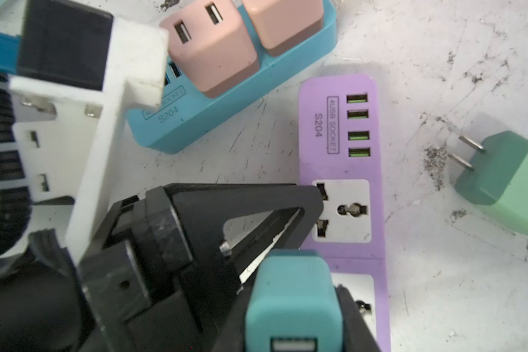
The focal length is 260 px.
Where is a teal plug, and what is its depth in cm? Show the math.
Position in the image: (294, 313)
Edges: (245, 320), (342, 320)
Size in the image = 342 − 245 = 97 px
Physical size ≈ 2.6 cm
Depth = focal length × physical size / size in the image = 260 × 2.6 / 97 = 7.0 cm
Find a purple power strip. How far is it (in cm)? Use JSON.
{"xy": [325, 124], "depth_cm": 16.1}
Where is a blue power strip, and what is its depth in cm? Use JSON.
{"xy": [165, 130], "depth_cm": 17.8}
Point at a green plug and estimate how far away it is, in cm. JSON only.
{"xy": [515, 182], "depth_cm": 14.4}
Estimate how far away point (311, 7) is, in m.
0.144
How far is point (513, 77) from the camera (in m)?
0.177
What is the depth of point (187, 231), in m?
0.097
